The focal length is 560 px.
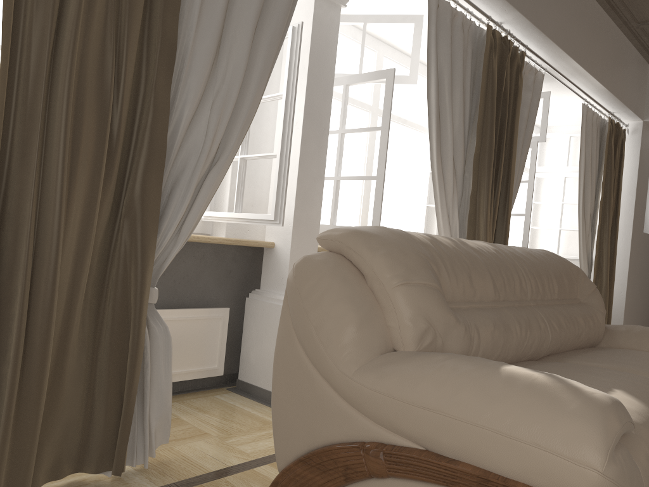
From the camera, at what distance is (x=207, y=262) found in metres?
2.92

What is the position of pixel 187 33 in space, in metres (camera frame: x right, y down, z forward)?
(-0.47, -0.72, 1.93)

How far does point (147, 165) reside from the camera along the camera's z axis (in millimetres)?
1766

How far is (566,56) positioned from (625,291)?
263 cm

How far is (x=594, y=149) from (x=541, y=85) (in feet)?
4.26

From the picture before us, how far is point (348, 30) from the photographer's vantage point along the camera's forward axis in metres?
3.75

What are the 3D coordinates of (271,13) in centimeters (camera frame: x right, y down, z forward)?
(-21, -90, 219)

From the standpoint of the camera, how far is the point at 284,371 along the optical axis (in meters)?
1.74

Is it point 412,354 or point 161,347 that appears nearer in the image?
point 412,354

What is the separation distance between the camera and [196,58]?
195 cm

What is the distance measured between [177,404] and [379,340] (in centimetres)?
142

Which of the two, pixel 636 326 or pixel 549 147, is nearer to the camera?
pixel 636 326

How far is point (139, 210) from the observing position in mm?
1761

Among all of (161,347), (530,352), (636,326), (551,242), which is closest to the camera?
(161,347)

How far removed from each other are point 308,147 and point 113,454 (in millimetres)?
1705

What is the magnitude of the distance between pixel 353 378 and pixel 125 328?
0.76m

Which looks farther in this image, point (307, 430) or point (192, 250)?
point (192, 250)

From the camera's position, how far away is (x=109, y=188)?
1.72m

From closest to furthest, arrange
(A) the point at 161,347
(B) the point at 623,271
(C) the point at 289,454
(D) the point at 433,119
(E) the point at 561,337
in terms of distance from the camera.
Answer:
(C) the point at 289,454
(A) the point at 161,347
(E) the point at 561,337
(D) the point at 433,119
(B) the point at 623,271

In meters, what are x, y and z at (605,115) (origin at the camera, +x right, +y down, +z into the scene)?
(2.56, -1.16, 5.13)

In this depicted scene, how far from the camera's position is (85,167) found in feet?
5.32

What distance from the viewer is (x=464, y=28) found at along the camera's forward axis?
3252mm

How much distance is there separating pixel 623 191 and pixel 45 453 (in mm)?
5542
